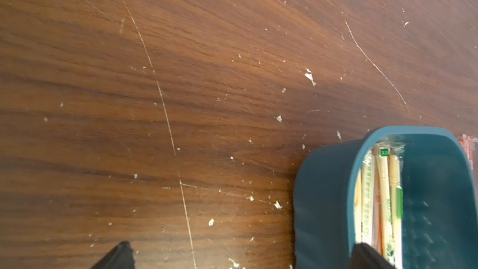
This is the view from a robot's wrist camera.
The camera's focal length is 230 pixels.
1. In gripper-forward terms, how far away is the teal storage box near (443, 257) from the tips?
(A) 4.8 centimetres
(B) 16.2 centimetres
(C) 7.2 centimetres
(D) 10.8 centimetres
C
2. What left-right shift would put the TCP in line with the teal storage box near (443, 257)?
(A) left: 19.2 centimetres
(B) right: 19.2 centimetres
B
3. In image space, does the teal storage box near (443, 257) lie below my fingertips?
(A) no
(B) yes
B
